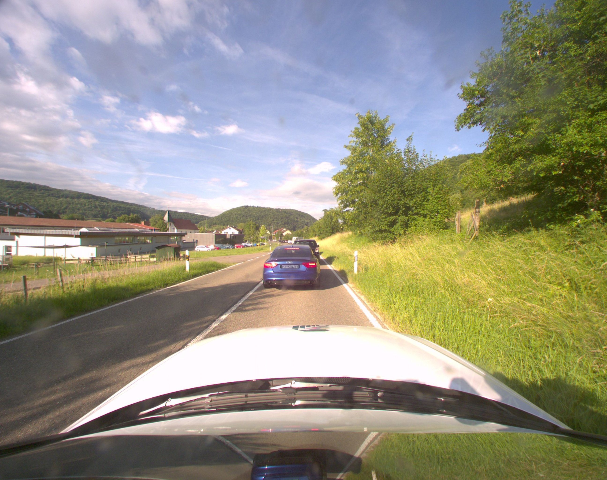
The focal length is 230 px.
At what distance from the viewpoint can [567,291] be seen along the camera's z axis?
13.0 feet

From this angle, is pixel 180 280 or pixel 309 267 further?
pixel 180 280

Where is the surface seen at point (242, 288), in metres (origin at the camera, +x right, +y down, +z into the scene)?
(-2.05, 1.57, 7.18)

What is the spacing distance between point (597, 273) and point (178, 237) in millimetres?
79916

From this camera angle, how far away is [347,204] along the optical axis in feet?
88.5

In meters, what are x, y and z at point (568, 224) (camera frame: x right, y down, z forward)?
(6.25, -0.32, 5.46)

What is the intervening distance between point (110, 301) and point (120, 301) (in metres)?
0.21

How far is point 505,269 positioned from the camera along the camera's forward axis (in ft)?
17.0

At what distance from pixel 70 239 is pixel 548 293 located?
61.3 metres

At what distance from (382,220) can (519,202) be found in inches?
325

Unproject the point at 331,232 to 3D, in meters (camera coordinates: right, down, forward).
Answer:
(6.04, -1.44, 57.56)

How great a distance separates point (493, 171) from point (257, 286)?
7.82 m

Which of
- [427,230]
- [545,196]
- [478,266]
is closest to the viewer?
[478,266]

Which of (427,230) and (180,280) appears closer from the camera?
(180,280)

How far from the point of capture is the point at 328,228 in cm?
5635

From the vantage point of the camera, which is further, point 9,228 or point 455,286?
point 9,228

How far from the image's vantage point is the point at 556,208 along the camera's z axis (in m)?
6.50

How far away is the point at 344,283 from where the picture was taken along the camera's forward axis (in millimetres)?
7974

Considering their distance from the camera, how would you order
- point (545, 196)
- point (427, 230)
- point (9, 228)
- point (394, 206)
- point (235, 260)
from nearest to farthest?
point (545, 196), point (427, 230), point (394, 206), point (235, 260), point (9, 228)

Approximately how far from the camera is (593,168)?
18.4 ft

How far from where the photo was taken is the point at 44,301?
4933 mm

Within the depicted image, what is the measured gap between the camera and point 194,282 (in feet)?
27.1

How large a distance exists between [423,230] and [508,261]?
9.77 m
